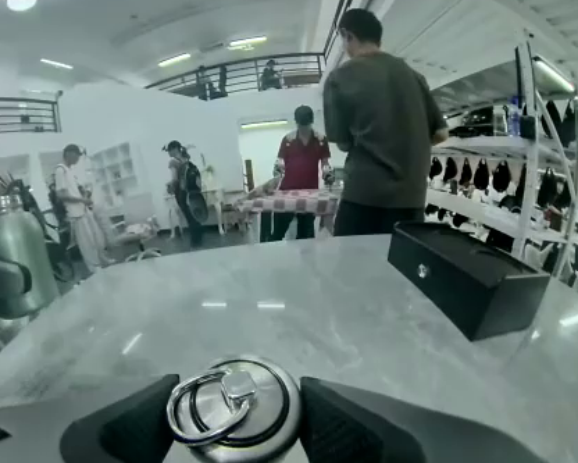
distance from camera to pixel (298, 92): 182.2 inches.
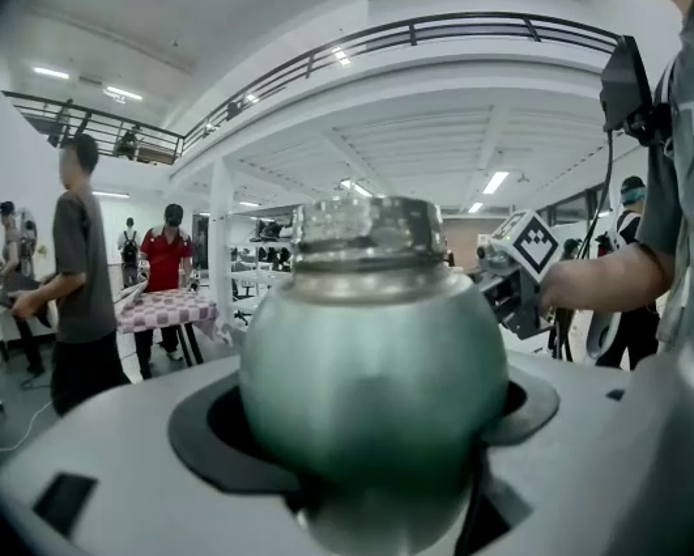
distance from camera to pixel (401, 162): 116.3 inches.
